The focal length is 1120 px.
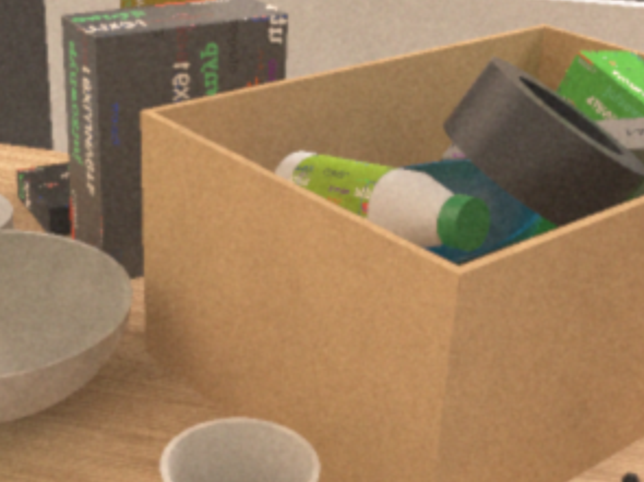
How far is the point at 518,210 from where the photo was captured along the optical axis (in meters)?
0.72

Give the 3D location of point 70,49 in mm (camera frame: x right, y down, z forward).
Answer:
(-177, -136, 789)

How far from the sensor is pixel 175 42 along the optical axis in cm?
78.2

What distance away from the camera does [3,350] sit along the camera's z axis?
0.73 metres

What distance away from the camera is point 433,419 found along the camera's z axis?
21.35 inches

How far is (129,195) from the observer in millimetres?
810

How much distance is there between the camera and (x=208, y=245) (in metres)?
0.66

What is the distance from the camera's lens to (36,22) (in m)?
2.24

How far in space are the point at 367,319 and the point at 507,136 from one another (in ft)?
0.47

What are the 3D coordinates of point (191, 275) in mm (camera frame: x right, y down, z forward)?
(-80, 21, 680)

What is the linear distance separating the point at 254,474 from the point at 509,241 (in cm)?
20.7

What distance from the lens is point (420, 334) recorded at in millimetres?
534
